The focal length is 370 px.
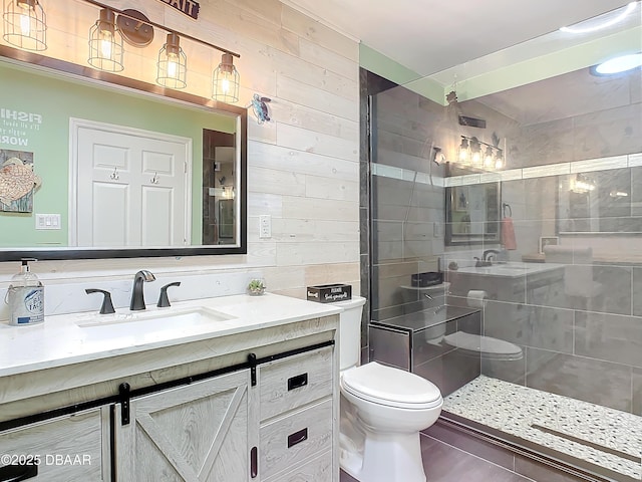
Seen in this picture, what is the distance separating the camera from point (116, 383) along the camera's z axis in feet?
3.12

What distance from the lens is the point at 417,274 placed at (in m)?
2.84

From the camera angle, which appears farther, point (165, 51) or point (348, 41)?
point (348, 41)

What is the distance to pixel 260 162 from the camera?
1906mm

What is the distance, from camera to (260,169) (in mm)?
1906

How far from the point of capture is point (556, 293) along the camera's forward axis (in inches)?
101

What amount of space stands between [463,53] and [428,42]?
0.35m

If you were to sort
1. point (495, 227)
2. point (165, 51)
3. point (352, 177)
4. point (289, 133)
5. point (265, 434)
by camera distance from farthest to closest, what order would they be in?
point (495, 227), point (352, 177), point (289, 133), point (165, 51), point (265, 434)

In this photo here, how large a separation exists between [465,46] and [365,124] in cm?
91

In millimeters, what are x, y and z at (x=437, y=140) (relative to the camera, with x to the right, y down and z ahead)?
(914, -789, 2902)

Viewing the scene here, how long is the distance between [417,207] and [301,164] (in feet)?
3.80

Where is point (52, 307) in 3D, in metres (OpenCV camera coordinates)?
(-0.94, 0.23, 1.30)

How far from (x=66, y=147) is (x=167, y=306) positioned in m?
0.69

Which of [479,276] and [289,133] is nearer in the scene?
[289,133]

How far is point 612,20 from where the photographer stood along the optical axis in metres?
2.10

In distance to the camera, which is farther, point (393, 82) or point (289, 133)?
point (393, 82)

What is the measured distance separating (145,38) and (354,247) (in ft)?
5.08

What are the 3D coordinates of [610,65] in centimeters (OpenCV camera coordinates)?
(175, -106, 224)

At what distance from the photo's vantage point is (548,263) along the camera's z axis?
2.59 meters

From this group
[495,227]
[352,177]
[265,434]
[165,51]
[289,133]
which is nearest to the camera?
[265,434]

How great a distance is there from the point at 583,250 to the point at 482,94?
132 cm

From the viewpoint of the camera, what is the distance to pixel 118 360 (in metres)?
0.94

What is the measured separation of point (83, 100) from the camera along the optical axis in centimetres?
138
